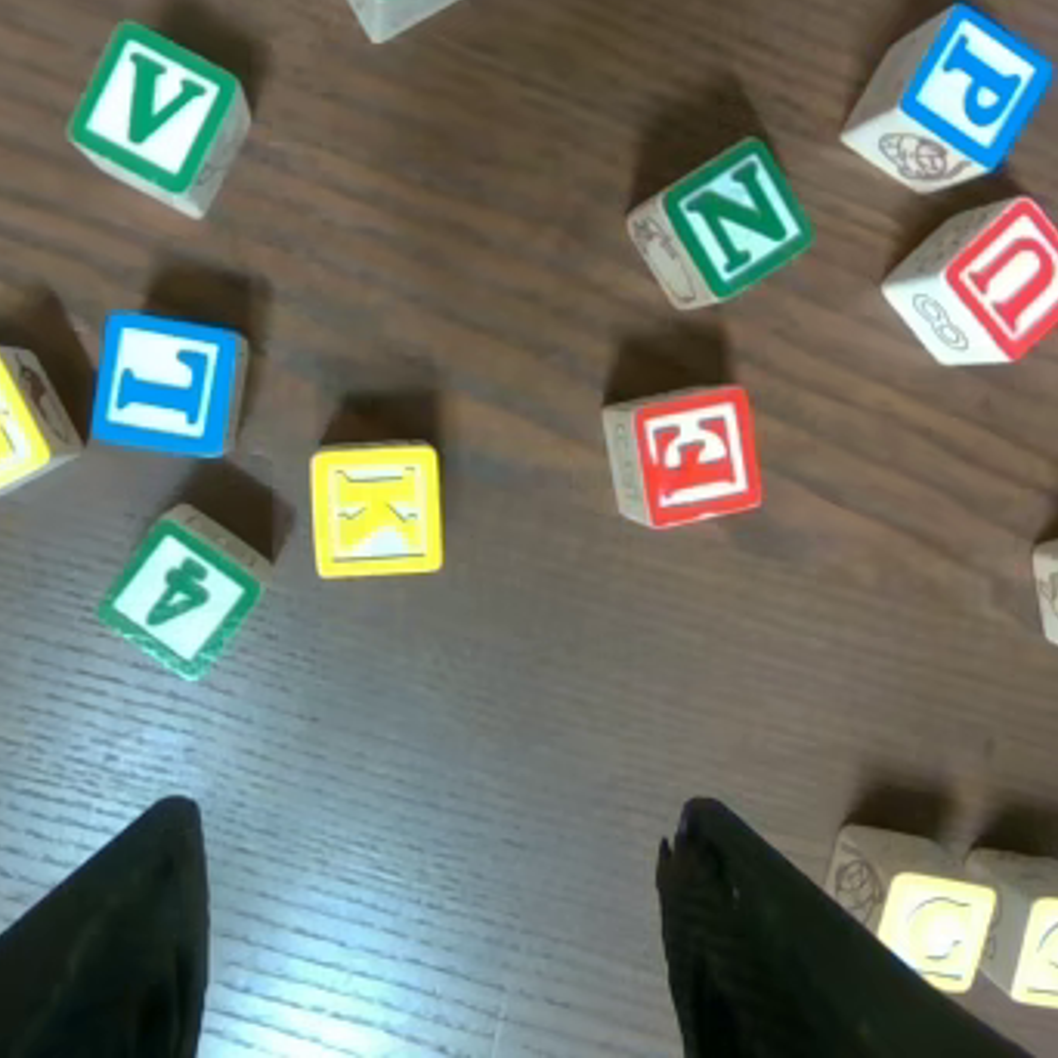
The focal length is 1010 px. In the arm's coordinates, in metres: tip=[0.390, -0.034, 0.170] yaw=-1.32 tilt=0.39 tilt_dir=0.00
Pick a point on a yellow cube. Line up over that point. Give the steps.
Yellow cube: at (375, 481)
Going straight down, the gripper lands at: (357, 577)
Gap right in the picture: about 0.003 m
Gap up in the picture: about 0.028 m
Picture right, in the arm's axes = (cos(yaw), sin(yaw)) = (cos(-1.32), sin(-1.32)) = (0.248, -0.969)
Picture up, in the arm's axes = (-sin(yaw), cos(yaw)) = (0.969, 0.248)
Move = gap right * picture right + gap up * picture up = 0.003 * (0.248, -0.969) + 0.028 * (0.969, 0.248) = (0.028, 0.004) m
New position = tip + move = (0.390, -0.034) + (0.028, 0.004) = (0.418, -0.030) m
Length of the move = sqrt(0.028^2 + 0.004^2) = 0.028 m
Lined up before the move (within 0.02 m)? 0.028 >= 0.02, so no
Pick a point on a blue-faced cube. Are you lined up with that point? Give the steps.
Blue-faced cube: at (960, 81)
Going straight down, the gripper lands at: (357, 577)
Gap right in the picture: about 0.143 m
Gap up in the picture: about 0.126 m
Picture right, in the arm's axes = (cos(yaw), sin(yaw)) = (cos(-1.32), sin(-1.32)) = (0.248, -0.969)
Picture up, in the arm's axes = (-sin(yaw), cos(yaw)) = (0.969, 0.248)
Move = gap right * picture right + gap up * picture up = 0.143 * (0.248, -0.969) + 0.126 * (0.969, 0.248) = (0.158, -0.107) m
New position = tip + move = (0.390, -0.034) + (0.158, -0.107) = (0.548, -0.141) m
Length of the move = sqrt(0.158^2 + (-0.107)^2) = 0.191 m
Lined up (within 0.02 m)? 0.191 >= 0.02, so no
